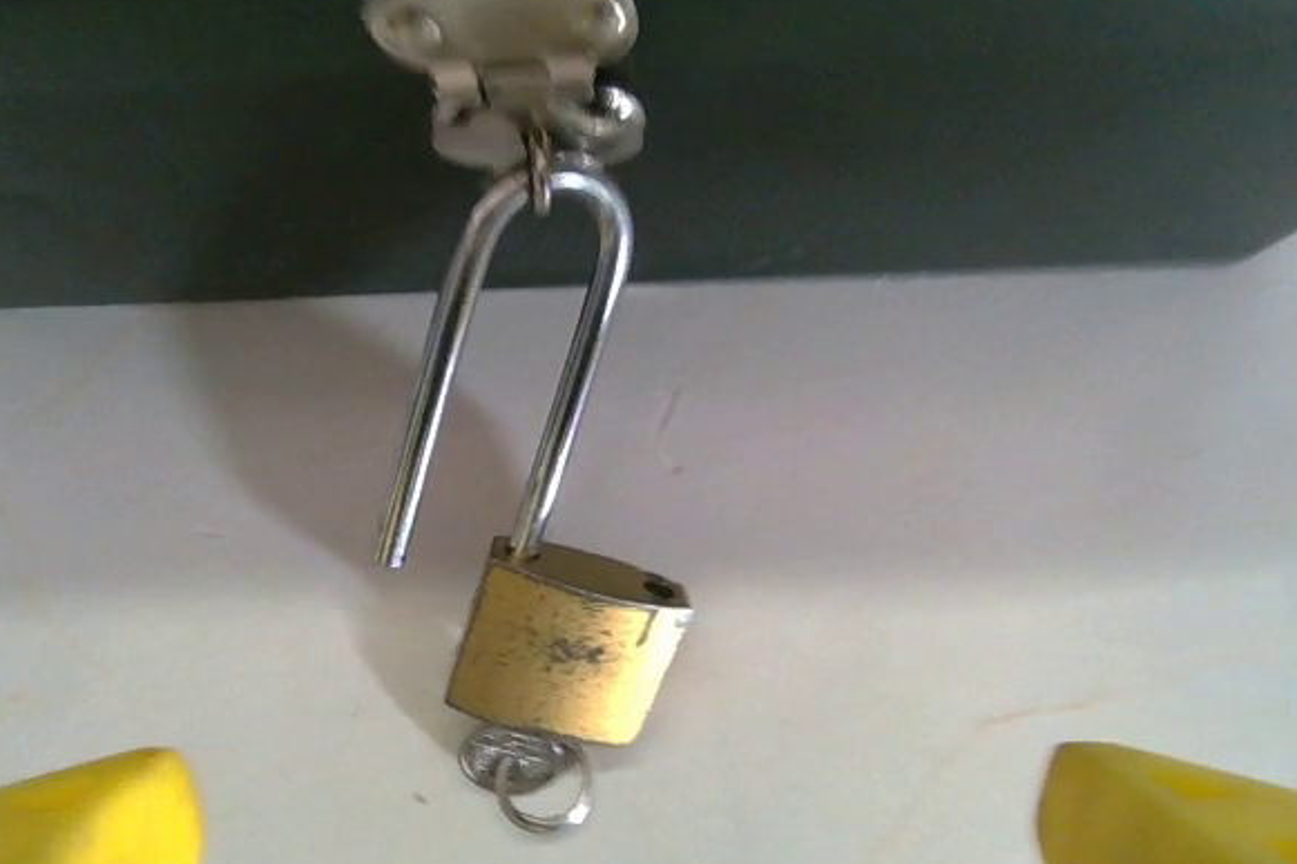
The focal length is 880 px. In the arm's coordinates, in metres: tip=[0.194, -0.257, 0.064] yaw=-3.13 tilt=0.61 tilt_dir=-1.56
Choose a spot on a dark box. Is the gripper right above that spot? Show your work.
Dark box: pixel (891, 132)
Where the gripper would land: (617, 740)
Gap right in the image: about 0.033 m
Gap up in the image: about 0.073 m
Image right, in the arm's axes = (cos(yaw), sin(yaw)) = (cos(-3.13), sin(-3.13)) = (-1.000, -0.012)
Image up, in the arm's axes = (-sin(yaw), cos(yaw)) = (0.012, -1.000)
Move = gap right * image right + gap up * image up = 0.033 * (-1.000, -0.012) + 0.073 * (0.012, -1.000) = (-0.032, -0.073) m
Target = tip + move = (0.194, -0.257) + (-0.032, -0.073) = (0.162, -0.330) m
Length of the move = sqrt((-0.032)^2 + (-0.073)^2) = 0.080 m
Lined up (within 0.02 m)? 0.080 >= 0.02, so no
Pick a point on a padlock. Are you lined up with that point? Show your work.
Padlock: pixel (568, 650)
Where the gripper would land: (617, 740)
Gap right in the image: about -0.007 m
Gap up in the image: about 0.013 m
Image right, in the arm's axes = (cos(yaw), sin(yaw)) = (cos(-3.13), sin(-3.13)) = (-1.000, -0.012)
Image up, in the arm's axes = (-sin(yaw), cos(yaw)) = (0.012, -1.000)
Move = gap right * image right + gap up * image up = -0.007 * (-1.000, -0.012) + 0.013 * (0.012, -1.000) = (0.007, -0.013) m
Target = tip + move = (0.194, -0.257) + (0.007, -0.013) = (0.201, -0.270) m
Length of the move = sqrt(0.007^2 + (-0.013)^2) = 0.015 m
Lined up (within 0.02 m)? 0.015 < 0.02, so yes
